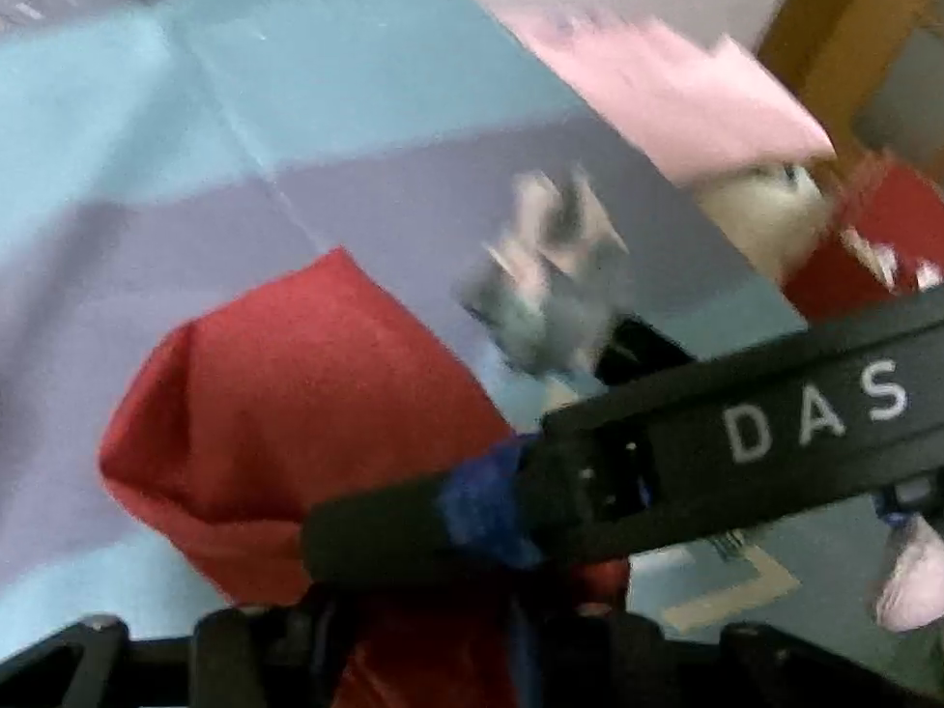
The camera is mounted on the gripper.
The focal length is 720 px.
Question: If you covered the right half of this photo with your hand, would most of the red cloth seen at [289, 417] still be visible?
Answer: yes

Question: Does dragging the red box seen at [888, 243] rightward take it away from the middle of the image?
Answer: yes

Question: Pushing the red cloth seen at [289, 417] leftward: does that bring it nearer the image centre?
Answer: no

